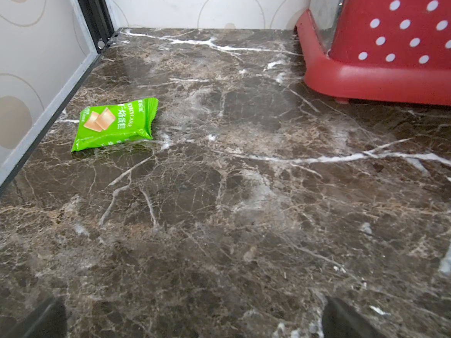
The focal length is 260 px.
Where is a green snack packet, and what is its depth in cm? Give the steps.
Position in the image: (115, 124)
Opposite edges: (77, 130), (154, 117)
Size in pixels = sqrt((154 - 77)^2 + (130 - 117)^2) = 78 px
Real size ≈ 7.7 cm
Distance from the camera = focal length * real size / size in pixels = 260 * 7.7 / 78 = 25.7 cm
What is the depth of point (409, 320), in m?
0.146
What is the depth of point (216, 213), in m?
0.196
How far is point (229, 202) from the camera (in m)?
0.201
